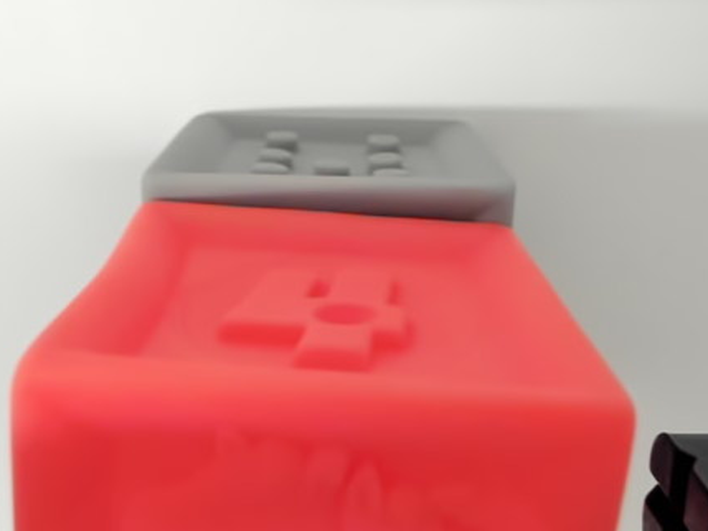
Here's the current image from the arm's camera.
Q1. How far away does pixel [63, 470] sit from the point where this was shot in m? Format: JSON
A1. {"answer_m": 0.07}

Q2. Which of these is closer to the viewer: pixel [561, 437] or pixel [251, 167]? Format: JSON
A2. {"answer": "pixel [561, 437]"}

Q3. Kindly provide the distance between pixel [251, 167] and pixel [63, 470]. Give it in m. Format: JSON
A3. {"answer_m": 0.07}

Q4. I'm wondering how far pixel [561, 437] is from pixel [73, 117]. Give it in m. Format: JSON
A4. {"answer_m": 0.13}

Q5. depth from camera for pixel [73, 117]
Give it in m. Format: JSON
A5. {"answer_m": 0.17}

